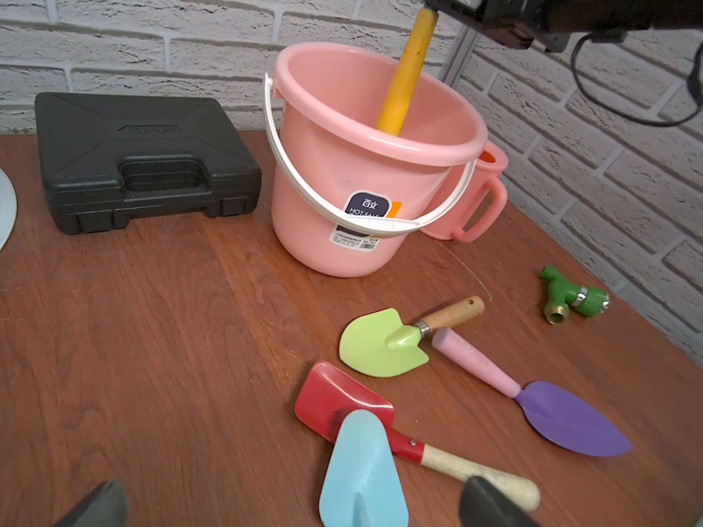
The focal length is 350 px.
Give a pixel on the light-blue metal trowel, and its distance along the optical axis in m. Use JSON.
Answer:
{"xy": [363, 484], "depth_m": 0.267}

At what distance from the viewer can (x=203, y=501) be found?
0.230 m

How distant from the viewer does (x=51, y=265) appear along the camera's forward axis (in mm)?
302

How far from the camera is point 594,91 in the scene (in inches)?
26.66

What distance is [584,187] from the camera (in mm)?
706

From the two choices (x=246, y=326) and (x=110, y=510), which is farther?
(x=246, y=326)

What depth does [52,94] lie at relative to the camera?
0.380 meters

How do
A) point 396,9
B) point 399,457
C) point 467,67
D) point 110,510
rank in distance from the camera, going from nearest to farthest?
point 110,510 < point 399,457 < point 396,9 < point 467,67

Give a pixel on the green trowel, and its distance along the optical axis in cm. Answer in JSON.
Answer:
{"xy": [376, 342], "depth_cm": 38.3}

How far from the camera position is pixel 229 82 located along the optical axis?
0.581 metres

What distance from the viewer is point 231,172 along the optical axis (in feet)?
1.319

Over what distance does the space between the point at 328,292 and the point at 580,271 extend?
0.459 meters

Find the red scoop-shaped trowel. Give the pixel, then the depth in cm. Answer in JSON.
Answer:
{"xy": [338, 397], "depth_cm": 31.1}

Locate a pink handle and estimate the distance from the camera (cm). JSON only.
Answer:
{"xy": [479, 363], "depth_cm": 38.7}

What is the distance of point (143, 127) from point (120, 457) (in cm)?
34.2

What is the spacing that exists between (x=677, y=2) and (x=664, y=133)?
1.486ft

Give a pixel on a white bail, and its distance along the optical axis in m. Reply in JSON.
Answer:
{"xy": [310, 197], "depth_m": 0.334}

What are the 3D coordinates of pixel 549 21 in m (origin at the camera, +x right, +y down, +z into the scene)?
(0.139, -0.164, 0.293)

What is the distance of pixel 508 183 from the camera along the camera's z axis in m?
0.807

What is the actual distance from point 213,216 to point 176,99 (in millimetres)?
175

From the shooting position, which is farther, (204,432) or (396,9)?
(396,9)

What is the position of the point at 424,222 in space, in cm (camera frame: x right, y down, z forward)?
(6.8, -3.7, 36.8)
